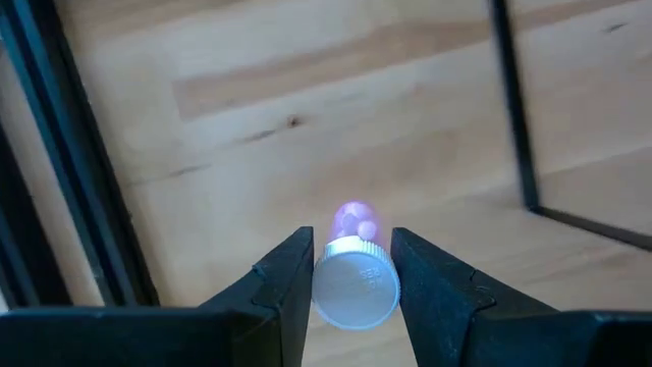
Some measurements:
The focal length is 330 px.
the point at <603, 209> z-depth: 8.4in
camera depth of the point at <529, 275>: 8.6in
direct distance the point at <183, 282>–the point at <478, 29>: 9.7in
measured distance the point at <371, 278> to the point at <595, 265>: 8.3in
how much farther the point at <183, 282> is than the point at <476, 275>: 5.7in
